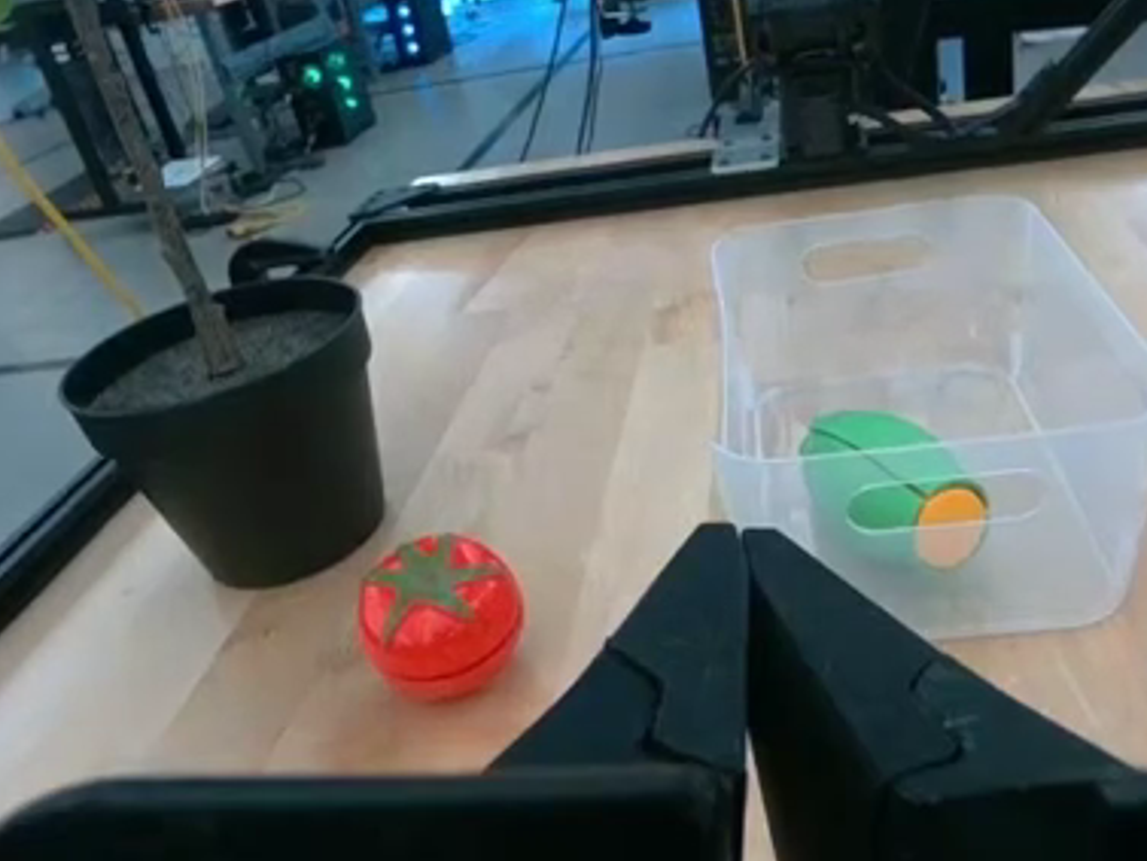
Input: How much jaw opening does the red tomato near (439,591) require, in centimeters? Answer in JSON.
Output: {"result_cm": 5.3}
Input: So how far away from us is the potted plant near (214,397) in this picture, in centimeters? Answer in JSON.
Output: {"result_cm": 35.0}
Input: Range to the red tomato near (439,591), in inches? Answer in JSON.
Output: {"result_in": 12.7}
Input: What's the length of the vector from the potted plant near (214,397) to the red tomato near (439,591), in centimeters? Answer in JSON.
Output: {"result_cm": 11.1}
